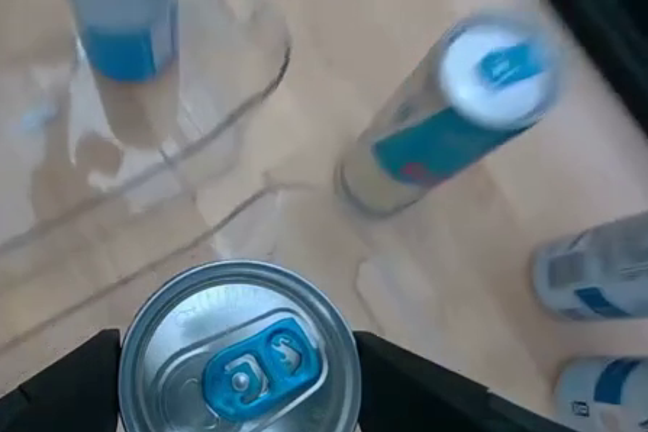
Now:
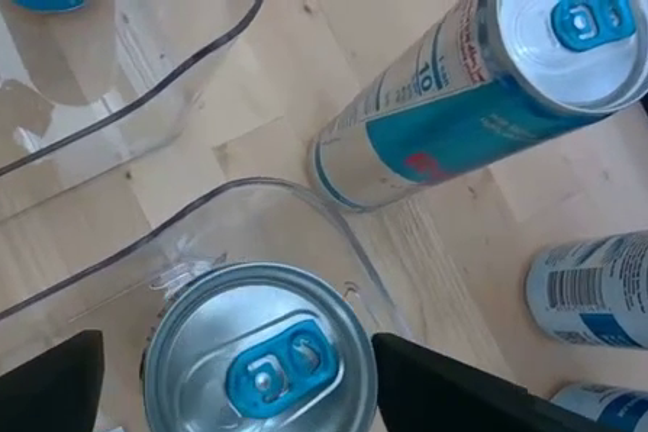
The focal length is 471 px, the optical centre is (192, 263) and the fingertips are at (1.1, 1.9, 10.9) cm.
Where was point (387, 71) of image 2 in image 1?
[384, 107]
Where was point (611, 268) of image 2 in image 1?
[594, 249]
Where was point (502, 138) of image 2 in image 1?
[464, 149]
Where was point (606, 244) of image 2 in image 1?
[591, 230]
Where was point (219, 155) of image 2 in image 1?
[264, 179]
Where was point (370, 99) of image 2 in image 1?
[375, 127]
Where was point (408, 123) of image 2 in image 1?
[400, 143]
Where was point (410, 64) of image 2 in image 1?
[396, 102]
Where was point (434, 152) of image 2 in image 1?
[423, 163]
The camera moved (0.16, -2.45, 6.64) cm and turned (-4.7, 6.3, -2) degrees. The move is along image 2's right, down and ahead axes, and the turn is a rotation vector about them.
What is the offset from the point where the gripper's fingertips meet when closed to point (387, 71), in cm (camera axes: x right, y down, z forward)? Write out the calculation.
Same point in image 1: (384, 107)
Lens distortion: small
With the camera's turn undone = (384, 107) rotated by (4.7, -6.3, 2) degrees = (337, 76)
Parallax in x = 337 - 387 = -50 px
Pixels from centre = 337 - 192 = 145 px
Depth = (focal length · move right - pixels from centre · move ahead) / parallax = (471 · 0.16 - 145 · 6.64) / (-50) = (75.36 - 962.8) / (-50) = -887.44 / (-50) = 17.7 cm
Right of the camera = (x - centre x) · depth / focal length = (387 - 192) · 17.7 / 471 = 7.3 cm
Down from the camera = (y - centre y) · depth / focal length = (71 - 263) · 17.7 / 471 = -7.2 cm
From the fingertips = (right, down, depth) - fingertips = (7.3, -7.2, 17.7) - (1.1, 1.9, 10.9) = (6.2, -9.1, 6.8) cm
Is that point where the fingertips would close? no
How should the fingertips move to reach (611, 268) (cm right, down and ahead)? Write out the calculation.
Same point in image 1: (594, 249)
Lens distortion: small
With the camera's turn undone = (594, 249) rotated by (4.7, -6.3, 2) degrees = (514, 225)
Parallax in x = 514 - 611 = -97 px
Pixels from centre = 514 - 192 = 322 px
Depth = (focal length · move right - pixels from centre · move ahead) / parallax = (471 · 0.16 - 322 · 6.64) / (-97) = (75.36 - 2138.08) / (-97) = -2062.72 / (-97) = 21.3 cm
Right of the camera ≈ 19.2 cm
Down from the camera ≈ 0.3 cm
From the fingertips = (right, down, depth) - fingertips = (19.2, 0.3, 21.3) - (1.1, 1.9, 10.9) = (18.1, -1.6, 10.4) cm
Is that point where the fingertips would close? no
